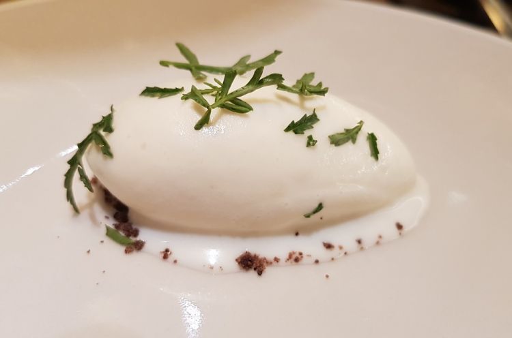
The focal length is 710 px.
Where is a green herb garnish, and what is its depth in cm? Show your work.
Pixel: (217, 70)
Edges: (160, 63), (273, 62)
Apparent size = sqrt((273 - 160)**2 + (63 - 62)**2) = 113 px
Physical size ~ 2.5 cm
Distance = focal length * physical size / apparent size = 710 * 2.5 / 113 = 15.7 cm
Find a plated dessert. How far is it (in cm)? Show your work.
Pixel: (248, 169)
Edges: (76, 152), (425, 188)
Apparent size = sqrt((425 - 76)**2 + (188 - 152)**2) = 351 px
Physical size ~ 7.3 cm
Distance = focal length * physical size / apparent size = 710 * 7.3 / 351 = 14.8 cm
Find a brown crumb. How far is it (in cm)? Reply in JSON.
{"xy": [252, 262], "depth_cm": 14.8}
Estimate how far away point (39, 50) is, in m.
0.184
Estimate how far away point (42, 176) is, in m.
0.163
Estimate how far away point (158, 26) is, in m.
0.195
